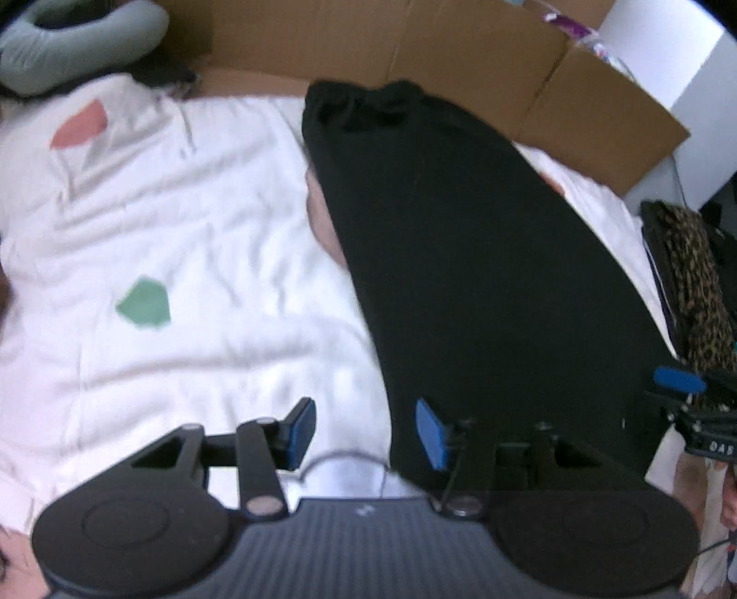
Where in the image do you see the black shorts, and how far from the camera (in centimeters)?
(460, 240), 27.7 centimeters

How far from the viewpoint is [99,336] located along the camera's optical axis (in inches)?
10.16

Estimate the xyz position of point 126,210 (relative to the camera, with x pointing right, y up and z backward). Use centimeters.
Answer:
(-26.1, 12.5, -29.5)

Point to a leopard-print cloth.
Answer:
(695,286)

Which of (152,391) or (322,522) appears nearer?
(322,522)

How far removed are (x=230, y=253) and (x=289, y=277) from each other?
0.195 feet

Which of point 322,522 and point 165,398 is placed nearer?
point 322,522

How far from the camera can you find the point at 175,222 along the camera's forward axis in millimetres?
282

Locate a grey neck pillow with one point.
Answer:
(78, 41)

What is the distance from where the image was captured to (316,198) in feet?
0.953

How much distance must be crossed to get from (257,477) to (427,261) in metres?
0.225

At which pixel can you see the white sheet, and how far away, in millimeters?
[184, 221], 281 millimeters

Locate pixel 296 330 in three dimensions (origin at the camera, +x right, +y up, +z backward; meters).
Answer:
(-0.049, -0.004, -0.243)

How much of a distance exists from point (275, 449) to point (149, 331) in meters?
0.218

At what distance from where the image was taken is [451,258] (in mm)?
268

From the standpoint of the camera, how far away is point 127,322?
0.255 metres

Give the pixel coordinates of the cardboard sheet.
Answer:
(414,46)

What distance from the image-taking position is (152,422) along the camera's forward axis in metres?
0.225

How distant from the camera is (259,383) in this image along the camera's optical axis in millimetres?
233

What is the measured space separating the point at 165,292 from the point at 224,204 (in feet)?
0.316

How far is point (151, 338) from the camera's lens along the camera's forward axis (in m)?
0.247
